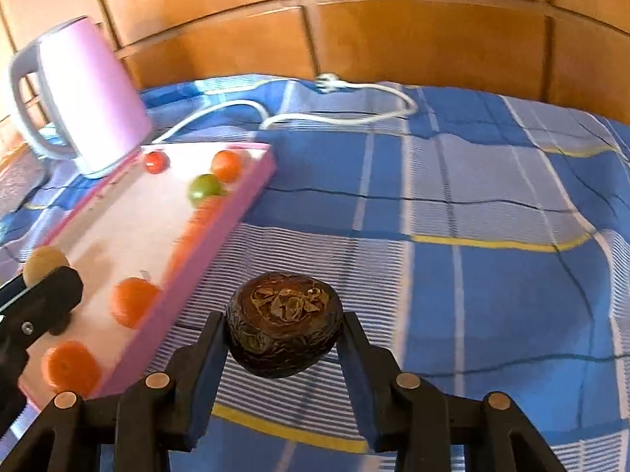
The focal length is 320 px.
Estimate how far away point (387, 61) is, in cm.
42.0
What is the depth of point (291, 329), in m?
0.10
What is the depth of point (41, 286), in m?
0.10
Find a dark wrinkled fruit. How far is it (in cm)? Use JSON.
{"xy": [284, 329], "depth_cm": 10.2}
